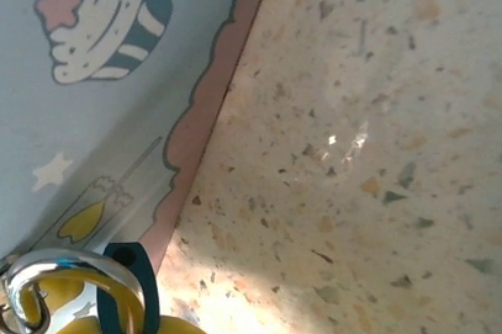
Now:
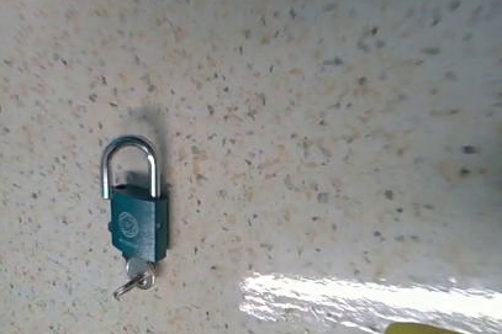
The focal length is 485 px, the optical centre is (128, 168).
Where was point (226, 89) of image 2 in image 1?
out of view
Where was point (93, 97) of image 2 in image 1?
out of view
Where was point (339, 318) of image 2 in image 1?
out of view
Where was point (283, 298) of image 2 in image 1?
out of view
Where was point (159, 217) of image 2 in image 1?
out of view
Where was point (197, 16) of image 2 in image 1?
out of view
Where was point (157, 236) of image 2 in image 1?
out of view
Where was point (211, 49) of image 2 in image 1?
out of view
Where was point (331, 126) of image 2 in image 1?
out of view
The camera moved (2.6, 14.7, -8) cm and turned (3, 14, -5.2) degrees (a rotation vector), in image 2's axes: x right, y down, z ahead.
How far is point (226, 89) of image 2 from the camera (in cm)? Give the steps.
Same point in image 1: out of view, so can't triangulate
Depth by eye ≈ 15.2 cm
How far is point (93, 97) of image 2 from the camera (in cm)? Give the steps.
Same point in image 1: out of view, so can't triangulate
Depth by eye ≈ 19.6 cm
